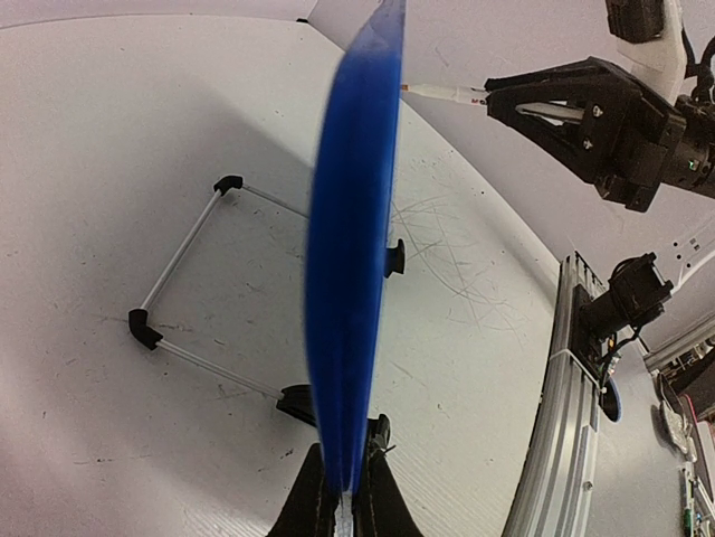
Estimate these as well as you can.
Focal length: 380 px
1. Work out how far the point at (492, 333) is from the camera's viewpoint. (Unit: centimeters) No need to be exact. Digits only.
38
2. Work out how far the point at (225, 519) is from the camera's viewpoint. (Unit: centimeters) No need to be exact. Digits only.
16
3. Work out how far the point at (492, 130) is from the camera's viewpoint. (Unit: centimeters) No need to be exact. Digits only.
64
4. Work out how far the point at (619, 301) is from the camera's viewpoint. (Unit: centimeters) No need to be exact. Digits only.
44
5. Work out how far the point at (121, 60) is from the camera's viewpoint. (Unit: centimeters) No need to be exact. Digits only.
32
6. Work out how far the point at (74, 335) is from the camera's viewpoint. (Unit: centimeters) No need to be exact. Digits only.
17
